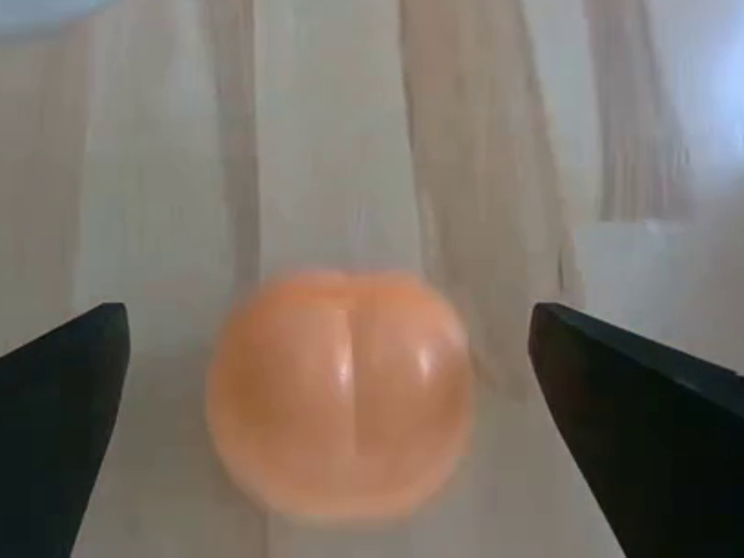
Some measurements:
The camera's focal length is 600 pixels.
the round orange toy fruit - width: 5.0 cm
measured depth of the round orange toy fruit: 10.4 cm
